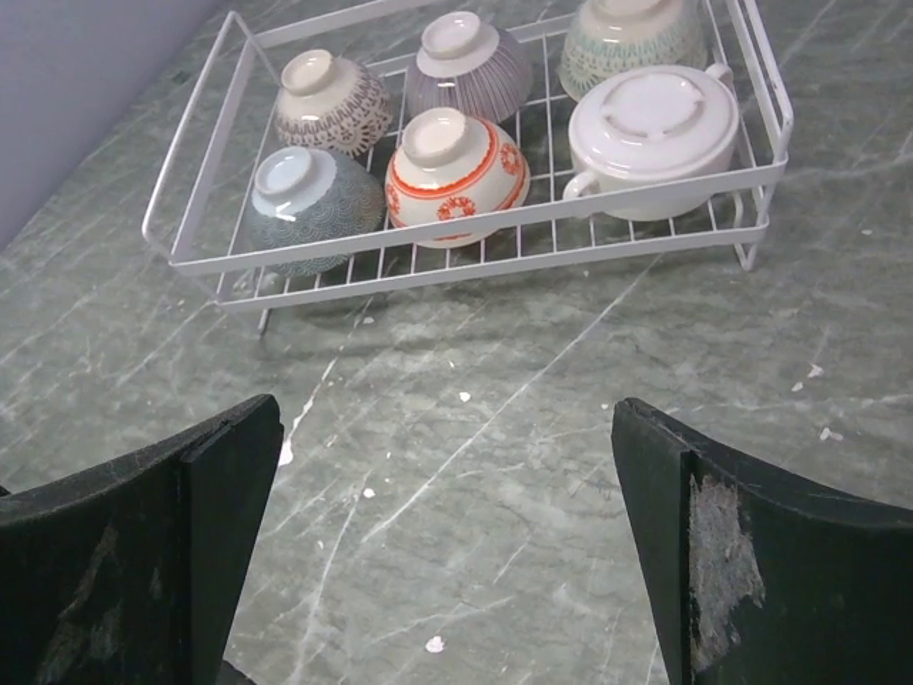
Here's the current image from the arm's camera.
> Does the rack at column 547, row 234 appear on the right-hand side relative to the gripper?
yes
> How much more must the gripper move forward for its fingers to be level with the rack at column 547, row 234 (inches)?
approx. 10.6 inches
